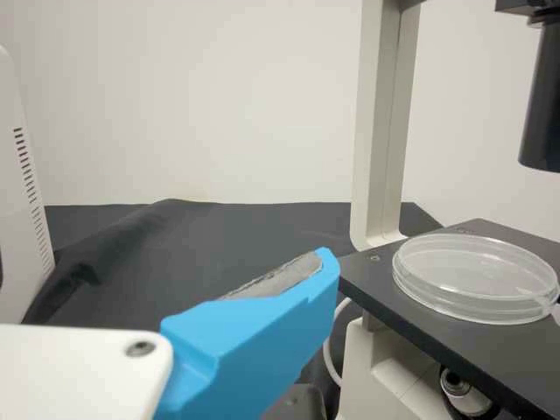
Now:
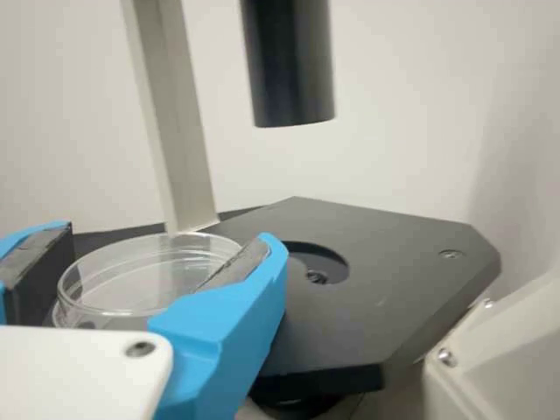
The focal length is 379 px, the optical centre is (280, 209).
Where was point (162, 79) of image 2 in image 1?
[381, 131]
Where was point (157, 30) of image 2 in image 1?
[388, 89]
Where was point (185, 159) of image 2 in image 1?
[380, 202]
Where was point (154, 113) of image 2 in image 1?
[367, 160]
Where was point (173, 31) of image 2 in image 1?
[400, 90]
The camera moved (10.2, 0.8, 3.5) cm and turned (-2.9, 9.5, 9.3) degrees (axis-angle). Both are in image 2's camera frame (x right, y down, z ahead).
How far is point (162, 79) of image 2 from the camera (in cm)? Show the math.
Match in image 1: (381, 131)
Lens distortion: small
Without the rotation = (381, 131) rotated by (2.9, -9.5, -9.3) degrees = (302, 103)
Parallax in x = 302 - 162 = 140 px
Pixels from centre = 302 - 280 = 22 px
Depth = (focal length × move right - pixels from centre × move ahead) / parallax = (379 × 10.2 - 22 × 3.5) / 140 = (3865.8 - 77) / 140 = 3788.8 / 140 = 27.1 cm
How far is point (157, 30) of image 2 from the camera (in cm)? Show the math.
Match in image 1: (388, 89)
Lens distortion: small
Without the rotation = (388, 89) rotated by (2.9, -9.5, -9.3) degrees = (302, 61)
Parallax in x = 302 - 157 = 145 px
Pixels from centre = 302 - 280 = 22 px
Depth = (focal length × move right - pixels from centre × move ahead) / parallax = (379 × 10.2 - 22 × 3.5) / 145 = (3865.8 - 77) / 145 = 3788.8 / 145 = 26.1 cm
